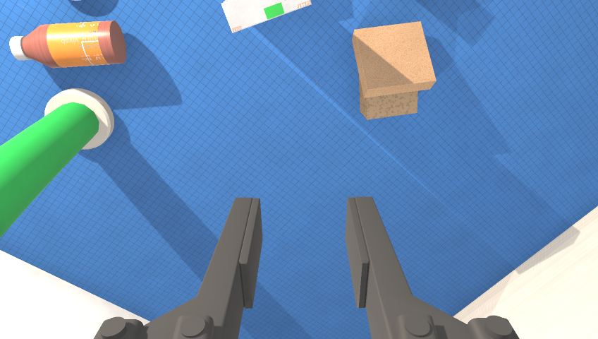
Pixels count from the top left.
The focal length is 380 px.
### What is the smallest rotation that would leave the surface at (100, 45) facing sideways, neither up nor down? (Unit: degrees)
Roughly 88 deg.

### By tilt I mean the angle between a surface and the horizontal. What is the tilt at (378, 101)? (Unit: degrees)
Roughly 0 deg.

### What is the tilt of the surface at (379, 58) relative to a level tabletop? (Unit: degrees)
Roughly 41 deg.

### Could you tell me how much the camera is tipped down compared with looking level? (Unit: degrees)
Roughly 63 deg.

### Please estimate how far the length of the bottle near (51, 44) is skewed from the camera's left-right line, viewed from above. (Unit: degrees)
Roughly 3 deg.

